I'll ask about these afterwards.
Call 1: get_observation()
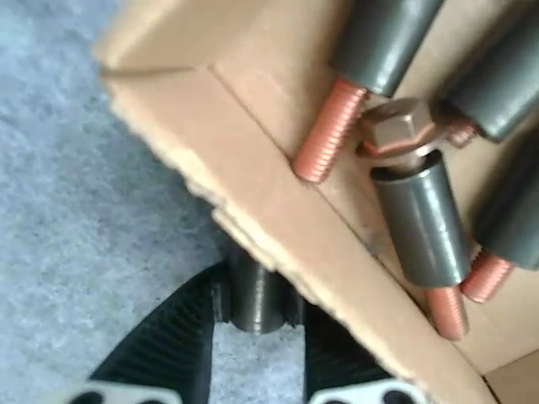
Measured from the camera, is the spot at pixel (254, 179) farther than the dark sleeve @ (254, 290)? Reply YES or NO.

NO

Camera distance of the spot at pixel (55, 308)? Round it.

0.12 m

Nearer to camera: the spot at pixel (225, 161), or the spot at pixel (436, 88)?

the spot at pixel (225, 161)

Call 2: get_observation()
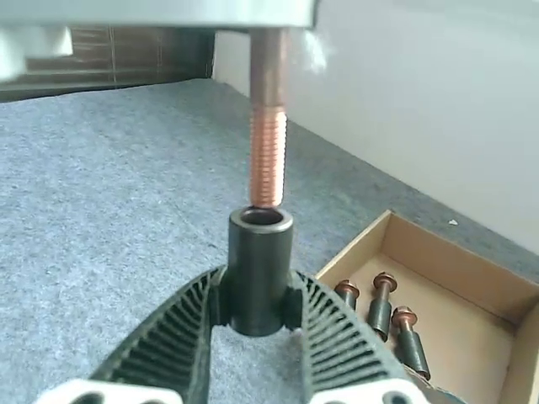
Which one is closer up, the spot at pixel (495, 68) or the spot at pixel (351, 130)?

the spot at pixel (495, 68)

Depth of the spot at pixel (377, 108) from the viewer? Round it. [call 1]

0.09 m

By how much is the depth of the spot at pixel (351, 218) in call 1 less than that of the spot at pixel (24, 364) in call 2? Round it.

0.14 m

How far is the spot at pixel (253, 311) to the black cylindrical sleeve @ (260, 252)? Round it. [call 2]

0.02 m

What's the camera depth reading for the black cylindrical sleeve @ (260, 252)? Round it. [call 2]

0.10 m

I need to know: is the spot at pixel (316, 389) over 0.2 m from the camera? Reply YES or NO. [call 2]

NO

